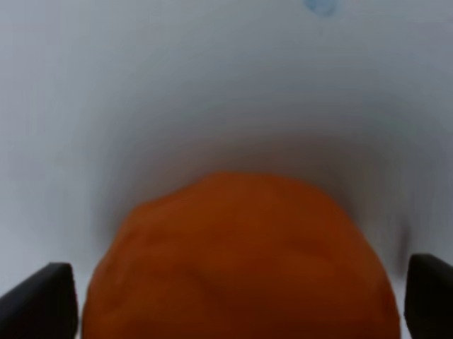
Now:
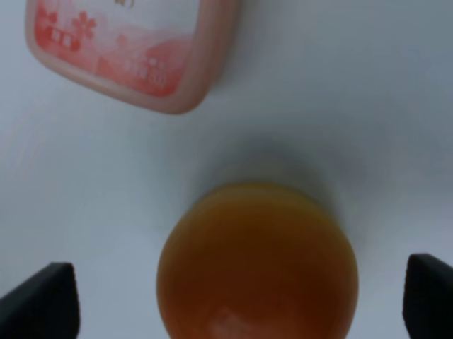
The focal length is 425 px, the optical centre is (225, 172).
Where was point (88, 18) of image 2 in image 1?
out of view
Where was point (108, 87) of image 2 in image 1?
out of view
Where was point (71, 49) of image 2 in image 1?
out of view
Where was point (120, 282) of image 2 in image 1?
out of view
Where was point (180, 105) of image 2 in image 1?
out of view
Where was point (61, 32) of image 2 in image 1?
out of view
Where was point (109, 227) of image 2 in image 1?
out of view
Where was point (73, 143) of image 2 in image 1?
out of view
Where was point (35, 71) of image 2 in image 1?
out of view
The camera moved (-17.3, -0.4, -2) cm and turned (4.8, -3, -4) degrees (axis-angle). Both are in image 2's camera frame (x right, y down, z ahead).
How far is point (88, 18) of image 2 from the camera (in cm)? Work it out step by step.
In image 1: out of view, so can't triangulate
Estimated depth ≈ 10.8 cm
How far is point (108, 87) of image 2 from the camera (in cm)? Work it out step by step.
In image 1: out of view, so can't triangulate
Estimated depth ≈ 11.5 cm
